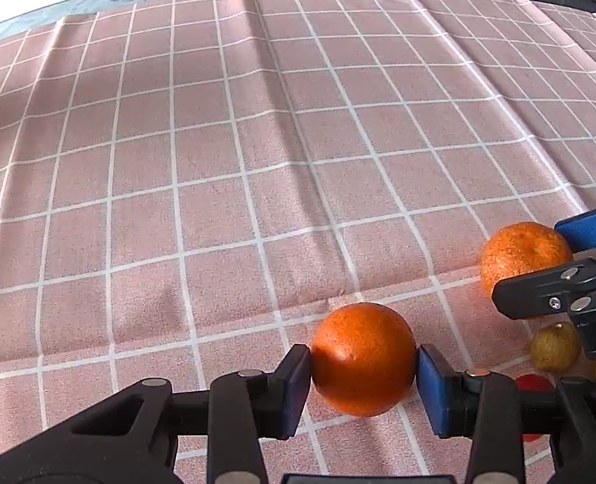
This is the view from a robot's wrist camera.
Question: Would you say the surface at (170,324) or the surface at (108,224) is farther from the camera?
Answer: The surface at (108,224)

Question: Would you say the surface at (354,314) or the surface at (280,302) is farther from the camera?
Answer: The surface at (280,302)

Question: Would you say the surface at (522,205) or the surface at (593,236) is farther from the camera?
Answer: The surface at (522,205)

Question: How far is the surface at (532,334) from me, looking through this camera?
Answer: 18.7 centimetres

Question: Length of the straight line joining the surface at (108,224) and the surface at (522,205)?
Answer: 23.1 centimetres

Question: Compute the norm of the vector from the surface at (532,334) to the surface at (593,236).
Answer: 5.7 centimetres

